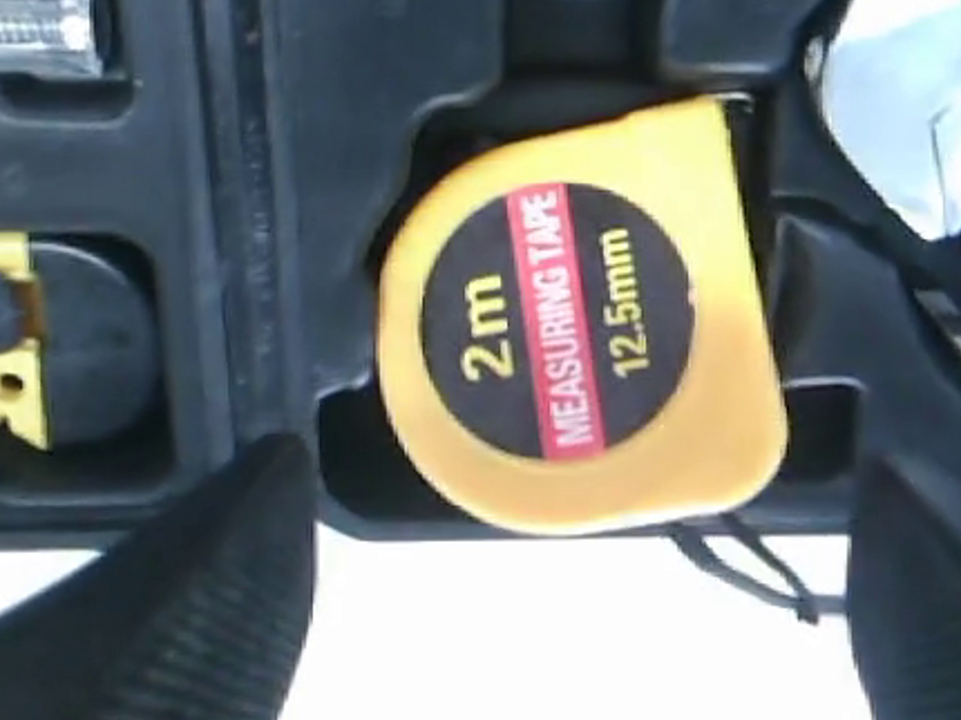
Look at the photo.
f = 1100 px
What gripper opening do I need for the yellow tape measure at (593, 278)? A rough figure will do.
6 cm
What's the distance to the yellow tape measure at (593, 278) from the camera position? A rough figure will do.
16 cm
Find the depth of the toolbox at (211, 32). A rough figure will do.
15 cm
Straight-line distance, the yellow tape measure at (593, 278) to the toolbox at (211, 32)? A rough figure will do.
6 cm
